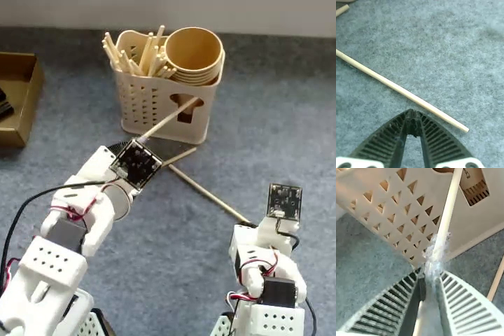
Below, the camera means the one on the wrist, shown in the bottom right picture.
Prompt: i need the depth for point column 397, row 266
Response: 297 mm

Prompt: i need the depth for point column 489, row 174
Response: 192 mm

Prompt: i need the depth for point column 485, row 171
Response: 189 mm

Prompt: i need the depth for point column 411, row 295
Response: 110 mm

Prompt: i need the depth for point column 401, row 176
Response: 169 mm

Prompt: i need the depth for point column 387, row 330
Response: 88 mm

